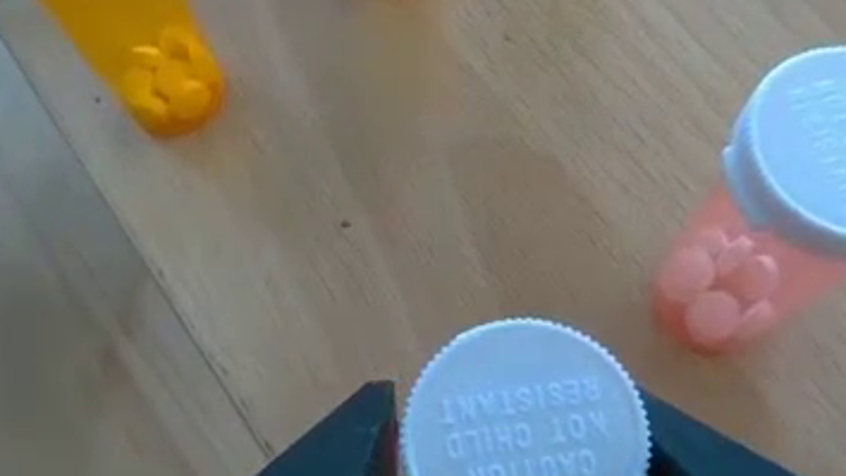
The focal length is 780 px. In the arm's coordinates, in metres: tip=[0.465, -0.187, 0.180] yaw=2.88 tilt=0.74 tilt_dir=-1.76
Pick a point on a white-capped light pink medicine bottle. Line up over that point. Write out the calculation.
White-capped light pink medicine bottle: pixel (844, 159)
Where the gripper would land: (509, 410)
Offset right in the picture ≈ 0.040 m
Offset up in the picture ≈ 0.024 m
Picture right, in the arm's axes = (cos(yaw), sin(yaw)) = (cos(2.88), sin(2.88)) = (-0.966, 0.259)
Picture up, in the arm's axes = (-sin(yaw), cos(yaw)) = (-0.259, -0.966)
Move = offset right × picture right + offset up × picture up = 0.040 × (-0.966, 0.259) + 0.024 × (-0.259, -0.966) = (-0.045, -0.013) m
Target = tip + move = (0.465, -0.187) + (-0.045, -0.013) = (0.420, -0.200) m
Length of the move = √((-0.045)² + (-0.013)²) = 0.047 m
Already lined up (within 0.02 m)? 0.047 ≥ 0.02, so no
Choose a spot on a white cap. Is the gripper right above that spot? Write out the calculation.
White cap: pixel (526, 434)
Where the gripper would land: (509, 410)
Offset right in the picture ≈ 0.001 m
Offset up in the picture ≈ -0.008 m
Picture right, in the arm's axes = (cos(yaw), sin(yaw)) = (cos(2.88), sin(2.88)) = (-0.966, 0.259)
Picture up, in the arm's axes = (-sin(yaw), cos(yaw)) = (-0.259, -0.966)
Move = offset right × picture right + offset up × picture up = 0.001 × (-0.966, 0.259) + (-0.008) × (-0.259, -0.966) = (0.001, 0.008) m
Target = tip + move = (0.465, -0.187) + (0.001, 0.008) = (0.466, -0.179) m
Length of the move = √(0.001² + 0.008²) = 0.008 m
Lined up (within 0.02 m)? 0.008 < 0.02, so yes
